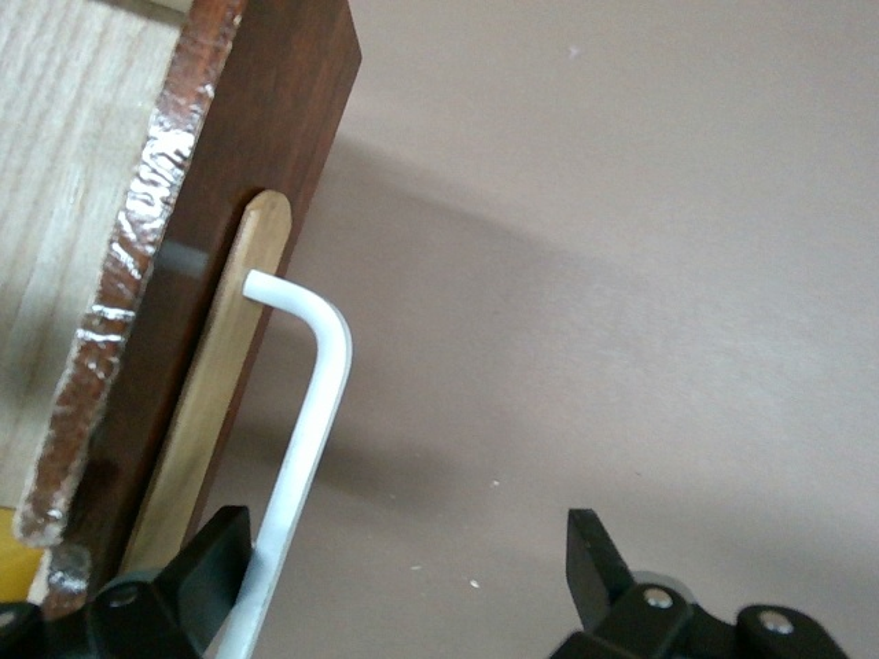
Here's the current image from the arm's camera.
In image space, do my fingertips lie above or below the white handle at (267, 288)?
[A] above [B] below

[B] below

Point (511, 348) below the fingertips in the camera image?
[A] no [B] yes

[A] no

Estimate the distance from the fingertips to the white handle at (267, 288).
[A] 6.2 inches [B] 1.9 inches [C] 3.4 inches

[C] 3.4 inches

